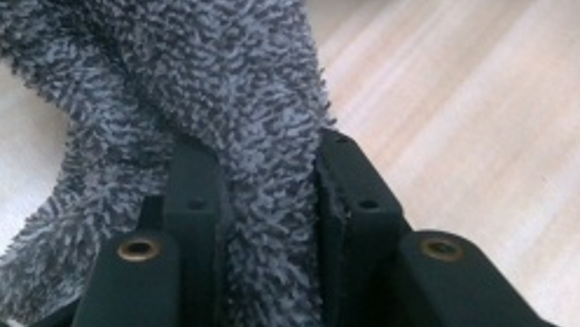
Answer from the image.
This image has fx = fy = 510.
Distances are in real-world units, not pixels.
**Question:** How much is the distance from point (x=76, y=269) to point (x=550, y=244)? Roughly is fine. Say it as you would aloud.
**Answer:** thirteen centimetres

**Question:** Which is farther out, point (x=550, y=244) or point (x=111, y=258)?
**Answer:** point (x=550, y=244)

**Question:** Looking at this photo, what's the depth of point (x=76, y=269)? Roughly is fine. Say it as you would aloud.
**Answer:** nine centimetres

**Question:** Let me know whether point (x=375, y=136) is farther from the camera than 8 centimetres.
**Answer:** yes

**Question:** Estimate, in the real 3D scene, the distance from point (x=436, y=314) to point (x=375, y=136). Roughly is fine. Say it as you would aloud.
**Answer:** nine centimetres

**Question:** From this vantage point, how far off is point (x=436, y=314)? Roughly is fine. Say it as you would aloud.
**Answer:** six centimetres

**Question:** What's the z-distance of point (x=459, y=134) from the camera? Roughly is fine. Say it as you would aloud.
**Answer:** fifteen centimetres

